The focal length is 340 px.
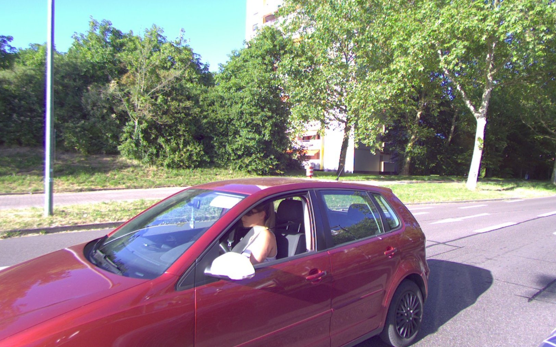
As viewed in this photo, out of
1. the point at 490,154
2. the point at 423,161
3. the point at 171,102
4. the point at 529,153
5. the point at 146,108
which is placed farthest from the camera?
the point at 529,153

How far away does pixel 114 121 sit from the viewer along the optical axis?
19.3 metres

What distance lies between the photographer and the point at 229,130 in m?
22.4

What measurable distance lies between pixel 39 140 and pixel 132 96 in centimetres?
529

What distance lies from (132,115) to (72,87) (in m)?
4.20

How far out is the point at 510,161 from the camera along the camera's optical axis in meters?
48.2

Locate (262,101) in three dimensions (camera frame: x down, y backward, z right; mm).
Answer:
(-4719, -23122, -1060)

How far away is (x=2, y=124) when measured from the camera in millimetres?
17399

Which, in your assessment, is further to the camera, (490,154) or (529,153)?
(529,153)

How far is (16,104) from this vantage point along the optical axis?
1782 cm

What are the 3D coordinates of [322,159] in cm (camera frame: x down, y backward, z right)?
(-192, -4817, 624)

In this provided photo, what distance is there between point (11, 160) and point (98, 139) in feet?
13.5

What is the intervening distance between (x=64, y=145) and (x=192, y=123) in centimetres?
706

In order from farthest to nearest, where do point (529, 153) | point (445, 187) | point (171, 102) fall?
point (529, 153)
point (445, 187)
point (171, 102)

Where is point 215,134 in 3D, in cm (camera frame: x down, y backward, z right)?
(-249, -2228, -405)

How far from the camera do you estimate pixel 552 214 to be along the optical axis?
12929 millimetres

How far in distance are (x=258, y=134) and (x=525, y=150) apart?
143 ft

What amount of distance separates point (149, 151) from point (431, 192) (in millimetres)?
16025

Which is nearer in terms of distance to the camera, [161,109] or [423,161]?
[161,109]

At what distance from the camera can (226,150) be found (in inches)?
877

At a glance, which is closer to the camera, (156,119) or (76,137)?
(76,137)

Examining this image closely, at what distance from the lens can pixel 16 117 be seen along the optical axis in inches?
696

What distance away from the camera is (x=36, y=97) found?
1862 cm
